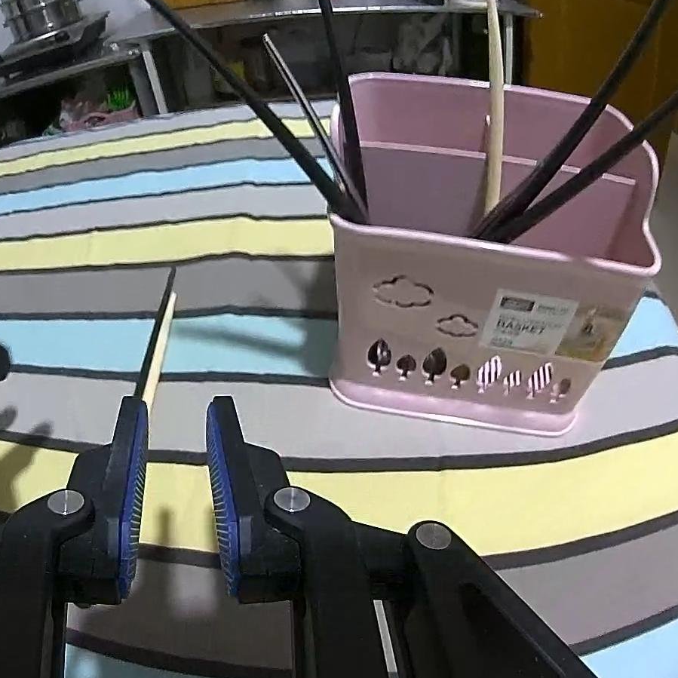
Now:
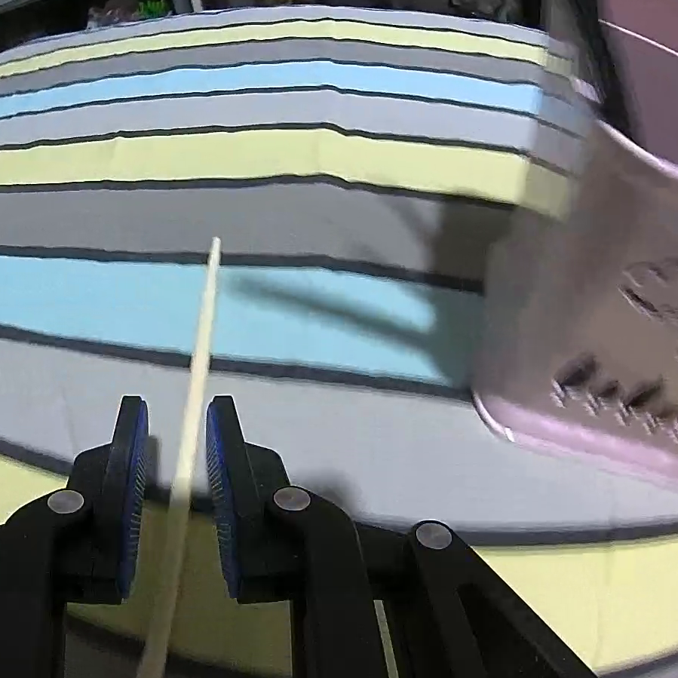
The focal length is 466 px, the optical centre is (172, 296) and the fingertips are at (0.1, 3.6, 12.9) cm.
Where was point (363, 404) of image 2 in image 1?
[255, 394]
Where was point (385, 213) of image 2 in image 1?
[277, 274]
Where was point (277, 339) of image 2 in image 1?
[200, 359]
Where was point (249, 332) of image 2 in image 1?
[182, 357]
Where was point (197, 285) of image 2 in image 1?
[150, 330]
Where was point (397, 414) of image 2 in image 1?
[277, 398]
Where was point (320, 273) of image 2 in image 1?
[229, 317]
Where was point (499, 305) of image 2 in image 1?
[344, 324]
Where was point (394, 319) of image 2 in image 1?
[277, 341]
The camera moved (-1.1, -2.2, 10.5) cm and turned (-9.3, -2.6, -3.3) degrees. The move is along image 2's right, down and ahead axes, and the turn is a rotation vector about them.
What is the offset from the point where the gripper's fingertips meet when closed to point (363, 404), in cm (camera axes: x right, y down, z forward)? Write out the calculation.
Match in image 1: (255, 394)
Lens distortion: too large to triangulate
Depth by eye ≈ 14.5 cm
Right of the camera ≈ 6.5 cm
Down from the camera ≈ 3.6 cm
From the fingertips = (right, down, depth) - fingertips = (6.5, 3.6, 14.5) - (0.1, 3.6, 12.9) = (6.4, 0.0, 1.6) cm
Between the fingers? no
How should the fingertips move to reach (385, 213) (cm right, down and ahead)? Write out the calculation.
Match in image 1: (277, 274)
Lens distortion: too large to triangulate
Depth by eye ≈ 19.6 cm
Right of the camera ≈ 9.8 cm
Down from the camera ≈ -3.9 cm
From the fingertips = (right, down, depth) - fingertips = (9.8, -3.9, 19.6) - (0.1, 3.6, 12.9) = (9.7, -7.5, 6.7) cm
Between the fingers? no
